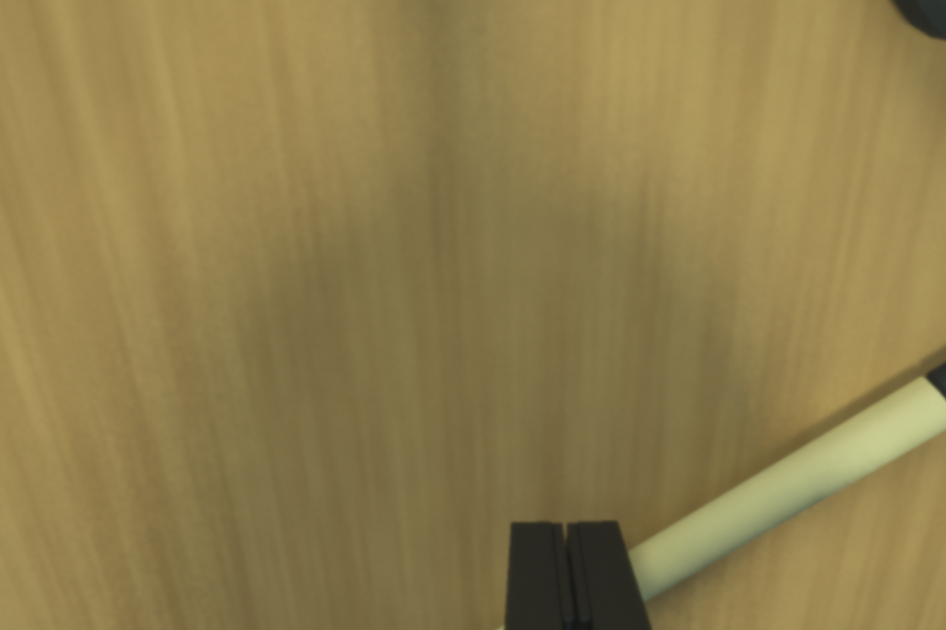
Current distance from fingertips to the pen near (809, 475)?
3.8 centimeters
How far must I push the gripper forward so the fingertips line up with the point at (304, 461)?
0.8 centimeters
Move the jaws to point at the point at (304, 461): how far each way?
left by 4.1 centimeters, then up by 1.1 centimeters
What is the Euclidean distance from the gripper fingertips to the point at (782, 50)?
7.7 centimeters
